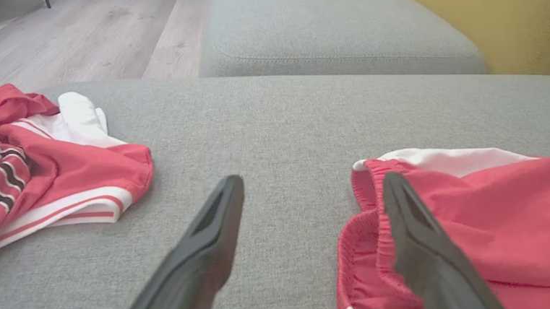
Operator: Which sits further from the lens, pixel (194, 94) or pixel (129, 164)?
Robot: pixel (194, 94)
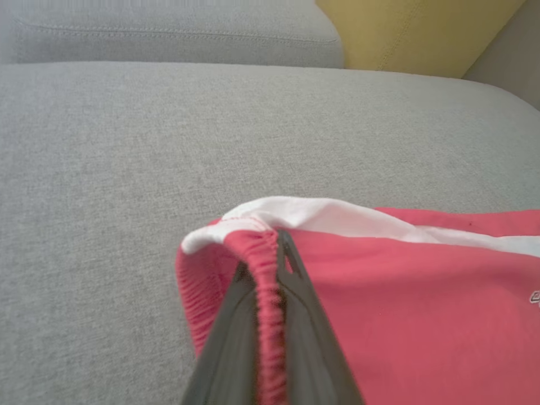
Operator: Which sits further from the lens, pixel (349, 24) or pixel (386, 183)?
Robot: pixel (349, 24)
